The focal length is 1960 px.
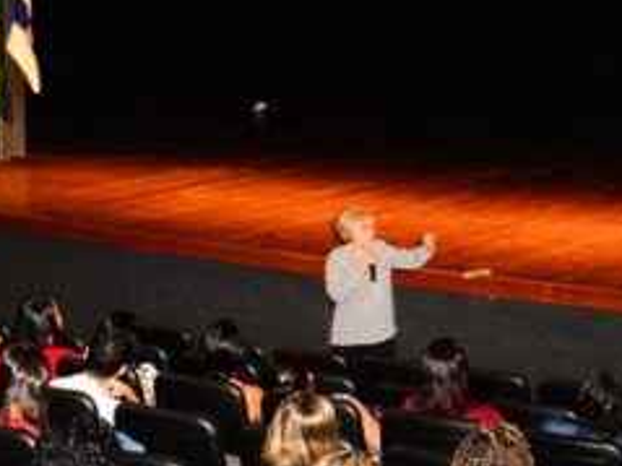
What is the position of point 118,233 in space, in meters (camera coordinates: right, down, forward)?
(-1.14, 0.00, 11.56)

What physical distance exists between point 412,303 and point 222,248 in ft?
4.21

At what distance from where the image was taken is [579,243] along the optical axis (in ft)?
37.0

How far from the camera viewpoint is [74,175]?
14.5 meters

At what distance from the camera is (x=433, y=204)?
518 inches

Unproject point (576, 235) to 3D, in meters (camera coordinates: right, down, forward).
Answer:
(1.55, 0.02, 11.58)

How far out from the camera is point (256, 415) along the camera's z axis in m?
7.08

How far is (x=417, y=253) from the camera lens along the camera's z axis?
9178 mm

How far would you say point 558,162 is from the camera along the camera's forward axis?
1559cm

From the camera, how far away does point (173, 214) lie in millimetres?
12329

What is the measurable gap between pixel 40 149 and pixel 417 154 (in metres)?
3.20

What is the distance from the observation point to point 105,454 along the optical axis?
468 cm

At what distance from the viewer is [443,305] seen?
10240 mm

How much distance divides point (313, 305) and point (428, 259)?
102 cm

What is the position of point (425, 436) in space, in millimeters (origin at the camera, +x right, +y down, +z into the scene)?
(367, 654, 6345)
